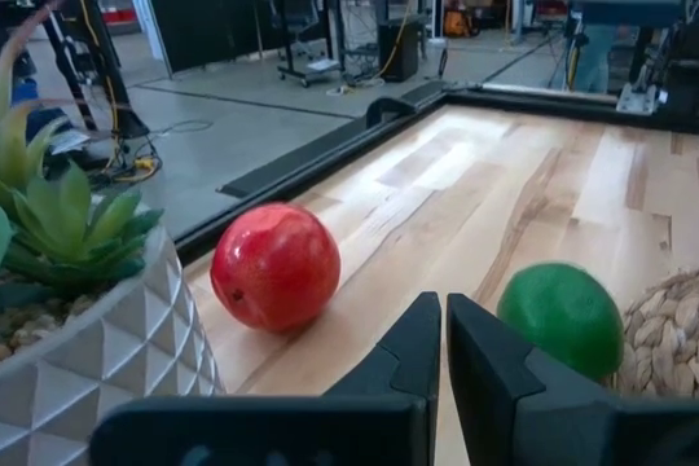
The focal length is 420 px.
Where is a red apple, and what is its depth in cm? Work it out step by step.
Pixel: (276, 263)
Opposite edges: (231, 312), (320, 224)
Size in the image = √((320 - 231)² + (312 - 224)²) = 125 px
Real size ≈ 7.8 cm
Depth = focal length · real size / size in the image = 420 · 7.8 / 125 = 26.2 cm
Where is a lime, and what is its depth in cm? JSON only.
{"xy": [558, 308], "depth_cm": 21.2}
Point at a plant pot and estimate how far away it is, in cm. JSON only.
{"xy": [130, 354], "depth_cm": 15.4}
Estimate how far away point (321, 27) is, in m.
5.023
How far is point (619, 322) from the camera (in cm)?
21.2
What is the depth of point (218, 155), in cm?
300.6
